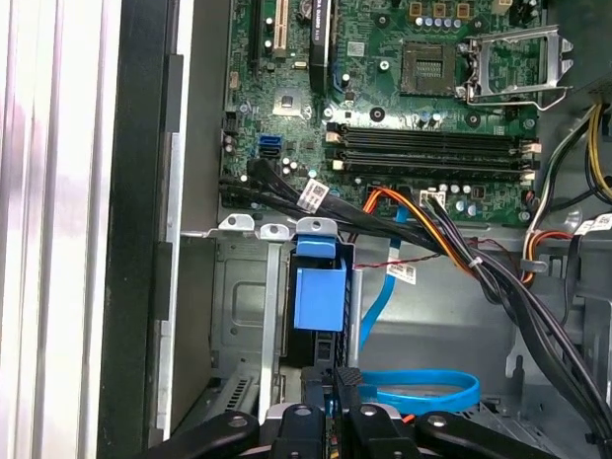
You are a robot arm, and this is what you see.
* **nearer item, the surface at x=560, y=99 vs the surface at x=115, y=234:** The surface at x=115, y=234.
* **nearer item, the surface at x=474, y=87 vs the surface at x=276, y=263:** The surface at x=276, y=263.
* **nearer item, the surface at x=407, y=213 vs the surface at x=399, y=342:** The surface at x=407, y=213.
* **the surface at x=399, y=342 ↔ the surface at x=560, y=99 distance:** 218 millimeters.
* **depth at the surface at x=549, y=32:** 284 millimeters.
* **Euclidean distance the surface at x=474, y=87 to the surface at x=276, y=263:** 230 millimeters.
